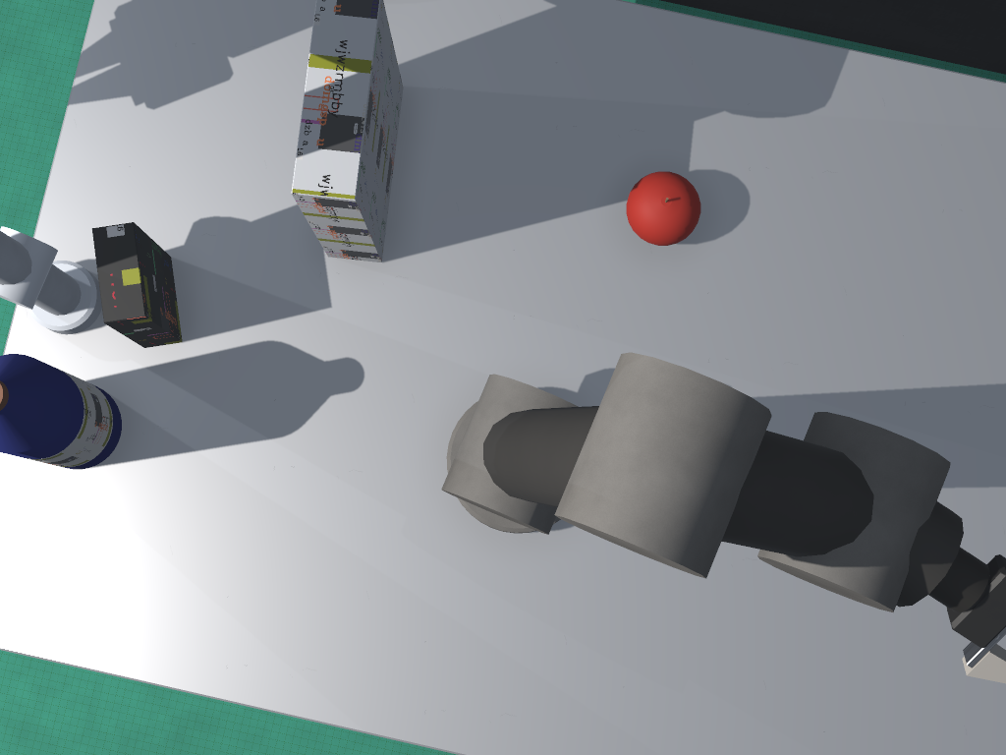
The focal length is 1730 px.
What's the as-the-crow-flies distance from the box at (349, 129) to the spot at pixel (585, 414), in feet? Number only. 1.2
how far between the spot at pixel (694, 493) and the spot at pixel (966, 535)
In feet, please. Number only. 2.3
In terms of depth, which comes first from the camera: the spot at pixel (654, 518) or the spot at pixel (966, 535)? spot at pixel (654, 518)
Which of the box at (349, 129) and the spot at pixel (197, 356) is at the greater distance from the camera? spot at pixel (197, 356)
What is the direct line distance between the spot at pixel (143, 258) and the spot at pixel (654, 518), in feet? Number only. 2.3
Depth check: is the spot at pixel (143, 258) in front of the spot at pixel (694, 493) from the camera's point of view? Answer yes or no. no
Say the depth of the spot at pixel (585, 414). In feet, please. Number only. 4.2
